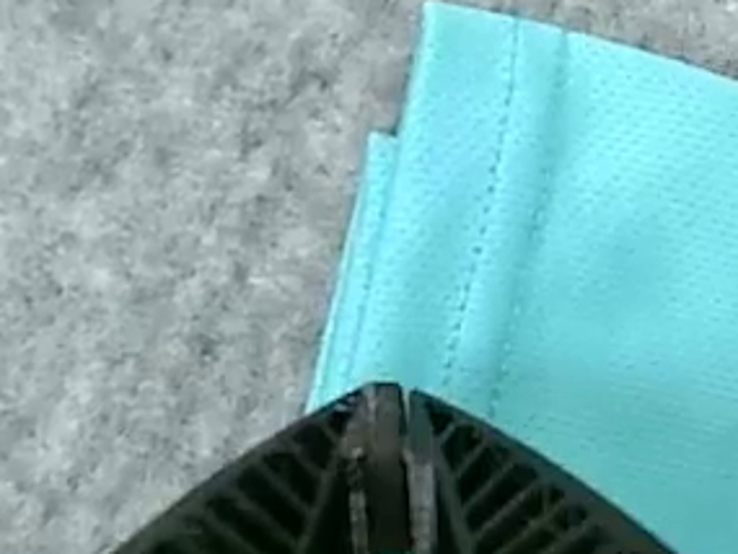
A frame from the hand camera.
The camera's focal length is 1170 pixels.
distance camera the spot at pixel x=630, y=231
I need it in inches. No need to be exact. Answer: The depth is 6 inches.
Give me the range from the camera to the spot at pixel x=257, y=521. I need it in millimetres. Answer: I'd say 107 millimetres.
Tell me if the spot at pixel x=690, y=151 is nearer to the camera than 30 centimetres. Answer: yes
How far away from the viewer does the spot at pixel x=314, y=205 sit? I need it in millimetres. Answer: It's 152 millimetres away.
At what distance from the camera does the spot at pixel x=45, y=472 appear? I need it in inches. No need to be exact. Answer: It's about 6 inches away.
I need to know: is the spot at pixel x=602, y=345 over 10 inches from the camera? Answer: no
